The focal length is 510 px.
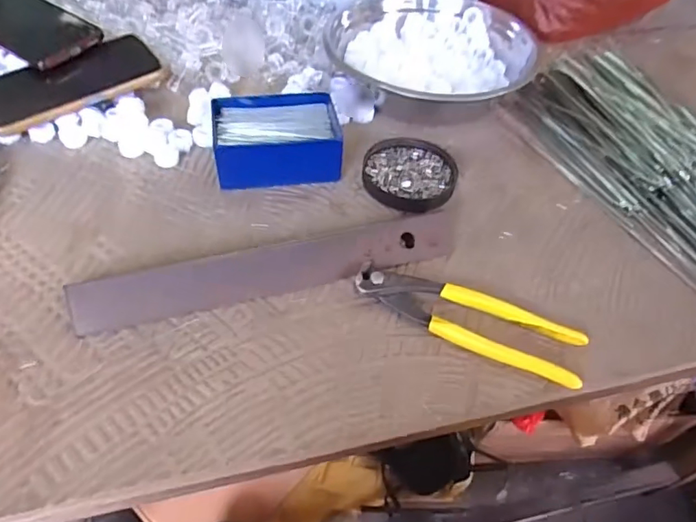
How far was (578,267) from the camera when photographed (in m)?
0.42

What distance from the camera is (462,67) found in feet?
1.82

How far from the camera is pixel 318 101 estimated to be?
0.48m

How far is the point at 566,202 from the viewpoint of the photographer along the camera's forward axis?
470mm

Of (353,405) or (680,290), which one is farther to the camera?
(680,290)

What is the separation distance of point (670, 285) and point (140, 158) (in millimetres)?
470

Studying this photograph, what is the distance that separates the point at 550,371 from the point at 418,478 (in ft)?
2.44

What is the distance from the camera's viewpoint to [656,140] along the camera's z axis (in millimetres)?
495

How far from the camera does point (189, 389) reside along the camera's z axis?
332 mm

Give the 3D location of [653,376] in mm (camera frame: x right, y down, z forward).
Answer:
(219, 83, 369)

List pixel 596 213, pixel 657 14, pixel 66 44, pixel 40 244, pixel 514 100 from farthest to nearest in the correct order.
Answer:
pixel 657 14 > pixel 514 100 > pixel 66 44 > pixel 596 213 > pixel 40 244

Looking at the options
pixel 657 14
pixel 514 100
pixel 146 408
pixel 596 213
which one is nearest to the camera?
pixel 146 408

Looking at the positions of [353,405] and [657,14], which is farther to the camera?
[657,14]

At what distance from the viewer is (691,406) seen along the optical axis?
950 mm

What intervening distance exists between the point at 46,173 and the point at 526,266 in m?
0.43

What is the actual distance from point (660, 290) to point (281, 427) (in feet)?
1.04

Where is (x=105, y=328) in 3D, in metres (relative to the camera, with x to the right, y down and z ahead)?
(-0.168, 0.047, 0.356)

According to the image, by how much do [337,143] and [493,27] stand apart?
298mm

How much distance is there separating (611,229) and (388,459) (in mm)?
732

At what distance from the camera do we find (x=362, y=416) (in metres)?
0.33

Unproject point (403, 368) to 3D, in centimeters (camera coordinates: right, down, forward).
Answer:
(3.8, 7.3, 35.0)

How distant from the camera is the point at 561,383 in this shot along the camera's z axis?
13.64 inches
